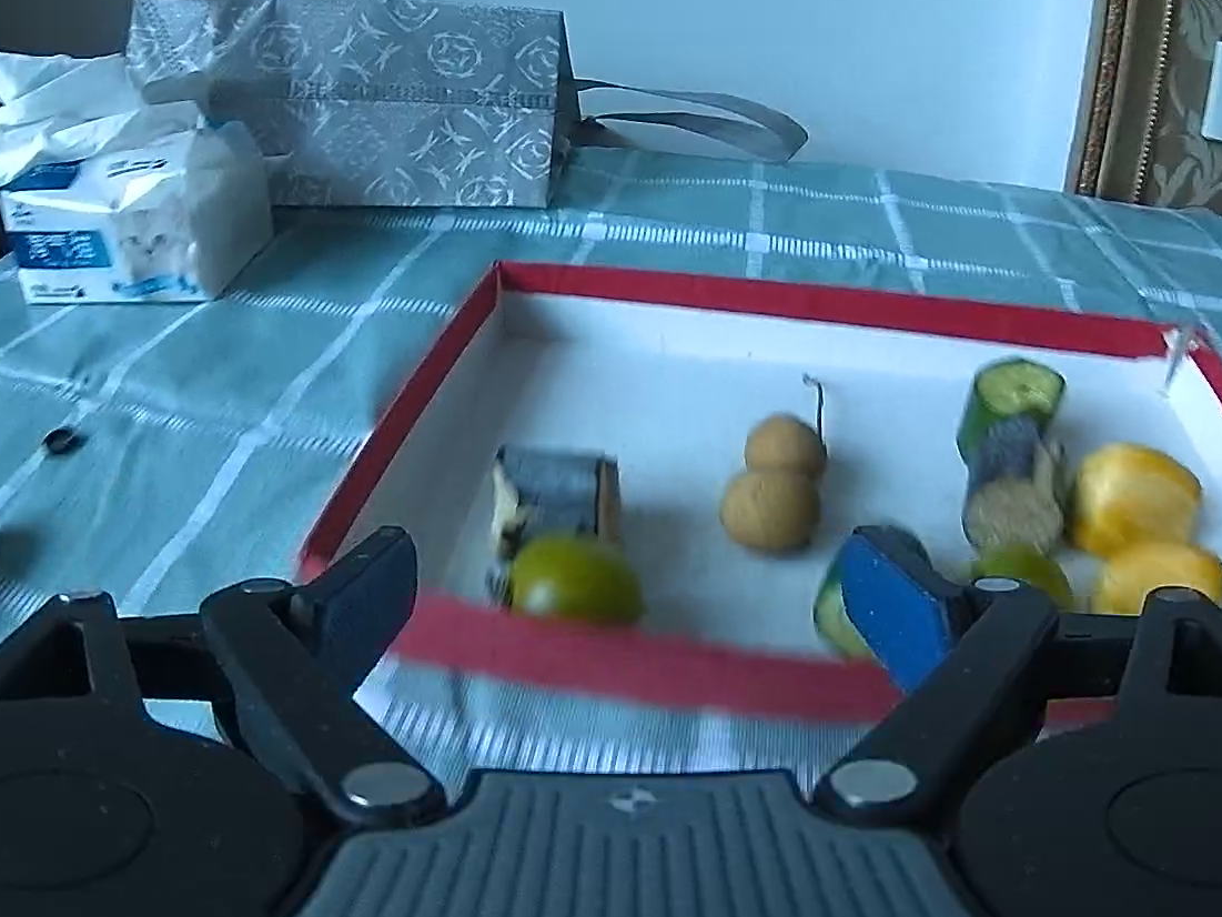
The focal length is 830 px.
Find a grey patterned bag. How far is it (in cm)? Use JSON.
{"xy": [365, 100], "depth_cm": 46.1}
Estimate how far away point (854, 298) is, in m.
0.34
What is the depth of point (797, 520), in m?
0.23
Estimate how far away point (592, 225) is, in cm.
46.1
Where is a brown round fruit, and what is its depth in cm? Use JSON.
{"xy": [766, 505], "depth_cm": 23.4}
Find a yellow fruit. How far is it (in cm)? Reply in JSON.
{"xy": [1149, 565], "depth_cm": 19.0}
